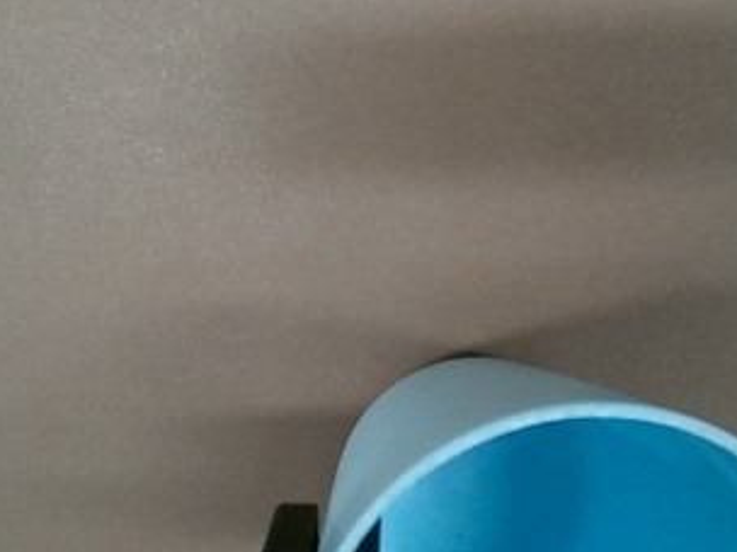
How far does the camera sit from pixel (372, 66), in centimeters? 19.1 centimeters
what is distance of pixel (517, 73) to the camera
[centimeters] 19.0 centimeters
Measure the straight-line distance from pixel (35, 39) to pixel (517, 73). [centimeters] 10.0 centimeters
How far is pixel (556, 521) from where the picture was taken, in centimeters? 20.3 centimeters
